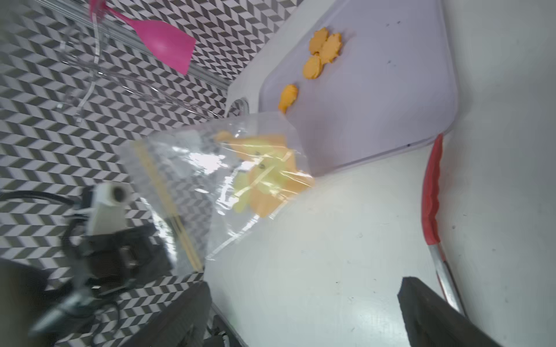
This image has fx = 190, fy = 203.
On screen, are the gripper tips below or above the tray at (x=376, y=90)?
Below.
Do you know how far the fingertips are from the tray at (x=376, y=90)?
9.3 in.
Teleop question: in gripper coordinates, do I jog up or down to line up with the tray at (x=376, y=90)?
Up.
